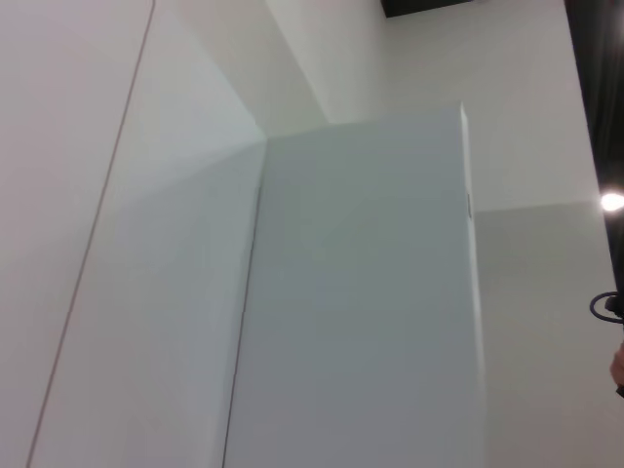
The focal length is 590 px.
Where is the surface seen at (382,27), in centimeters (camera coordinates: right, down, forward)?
(31.0, -84.0, 240.1)

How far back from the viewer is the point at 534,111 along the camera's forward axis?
2037 mm

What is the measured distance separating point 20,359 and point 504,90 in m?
1.952

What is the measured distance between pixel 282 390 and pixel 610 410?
102.8cm

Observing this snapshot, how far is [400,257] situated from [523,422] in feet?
2.845

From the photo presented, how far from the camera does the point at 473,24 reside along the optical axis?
2.341 m

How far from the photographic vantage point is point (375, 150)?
3.429 feet

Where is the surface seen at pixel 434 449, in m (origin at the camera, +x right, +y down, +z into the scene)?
(0.166, 0.276, 0.774)

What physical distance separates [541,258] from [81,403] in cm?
146.6

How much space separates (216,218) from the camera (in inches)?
35.94

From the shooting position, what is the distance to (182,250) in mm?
812

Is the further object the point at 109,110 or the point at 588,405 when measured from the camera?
the point at 588,405

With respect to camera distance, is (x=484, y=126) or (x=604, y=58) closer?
(x=484, y=126)

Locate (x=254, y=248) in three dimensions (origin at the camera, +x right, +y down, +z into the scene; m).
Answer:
(-0.086, 0.020, 1.012)

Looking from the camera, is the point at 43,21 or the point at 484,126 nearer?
the point at 43,21

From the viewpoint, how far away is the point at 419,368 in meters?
0.830

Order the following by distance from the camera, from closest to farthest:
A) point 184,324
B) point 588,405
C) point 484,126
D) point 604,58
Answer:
1. point 184,324
2. point 588,405
3. point 484,126
4. point 604,58

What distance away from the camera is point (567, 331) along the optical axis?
5.315ft

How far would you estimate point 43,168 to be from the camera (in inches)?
23.73

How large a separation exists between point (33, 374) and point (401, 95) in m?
1.919

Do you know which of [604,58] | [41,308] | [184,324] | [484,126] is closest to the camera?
[41,308]

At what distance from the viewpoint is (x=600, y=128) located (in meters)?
3.912

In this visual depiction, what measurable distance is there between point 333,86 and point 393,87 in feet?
2.352
